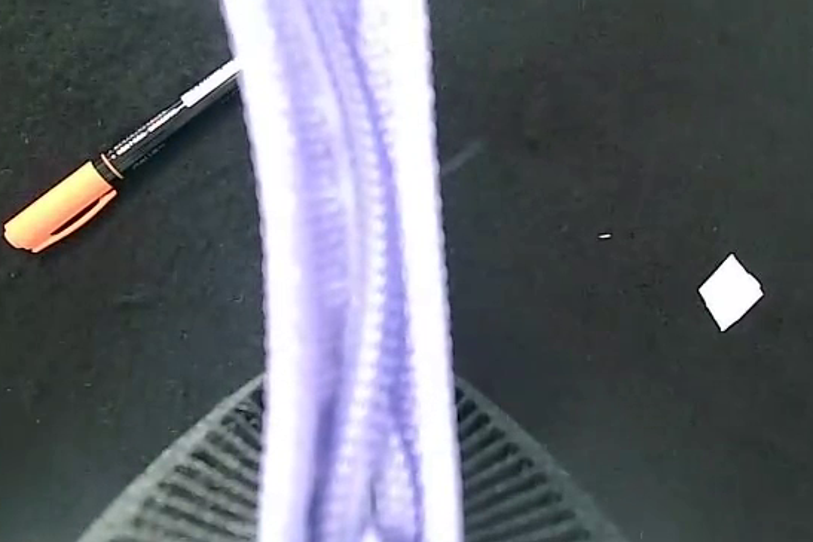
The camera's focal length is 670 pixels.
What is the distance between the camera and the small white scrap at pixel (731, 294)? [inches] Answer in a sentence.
In camera coordinates, the small white scrap at pixel (731, 294) has a depth of 10.4 in.
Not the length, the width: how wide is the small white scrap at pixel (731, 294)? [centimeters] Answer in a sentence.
The true width of the small white scrap at pixel (731, 294) is 2.2 cm.
